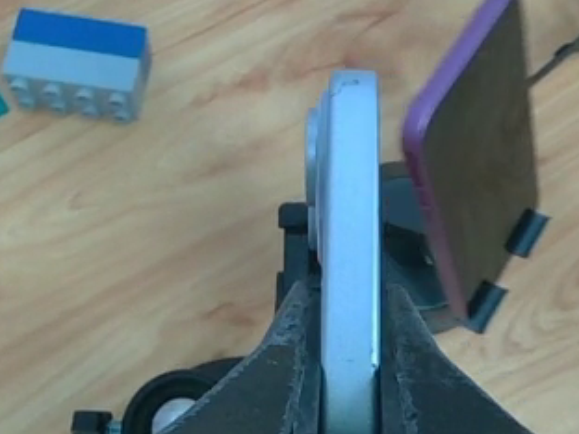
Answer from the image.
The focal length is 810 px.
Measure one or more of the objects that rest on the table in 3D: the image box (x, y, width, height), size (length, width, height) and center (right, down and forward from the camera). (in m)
1. blue and gray block: [2, 9, 150, 113]; [0.069, 0.044, 0.032]; [-0.105, -0.073, 0.421] m

